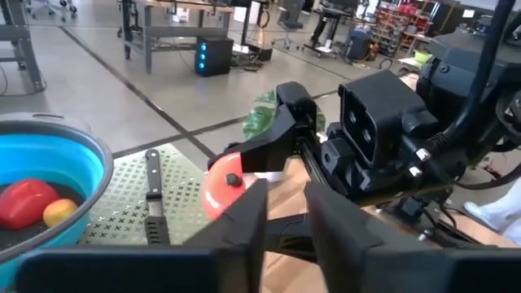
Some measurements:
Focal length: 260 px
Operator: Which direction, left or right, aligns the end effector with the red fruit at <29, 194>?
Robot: left
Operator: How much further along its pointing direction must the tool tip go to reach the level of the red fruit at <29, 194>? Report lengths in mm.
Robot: 154
